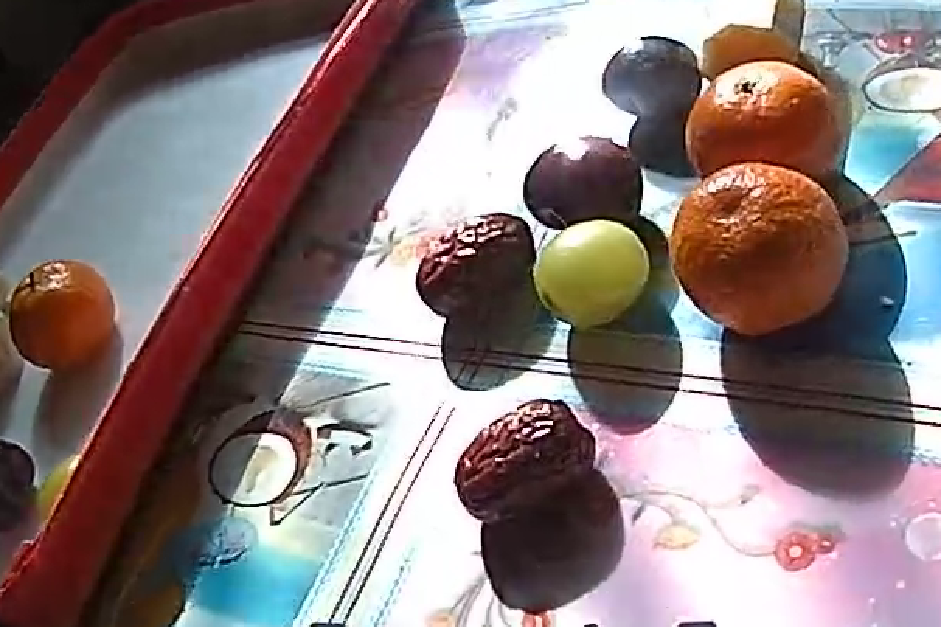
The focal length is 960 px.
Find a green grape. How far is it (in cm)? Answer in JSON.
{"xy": [590, 269], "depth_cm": 20.9}
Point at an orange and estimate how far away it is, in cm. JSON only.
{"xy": [753, 233], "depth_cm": 17.9}
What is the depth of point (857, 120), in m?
0.228
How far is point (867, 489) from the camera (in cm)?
17.2
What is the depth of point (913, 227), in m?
0.202
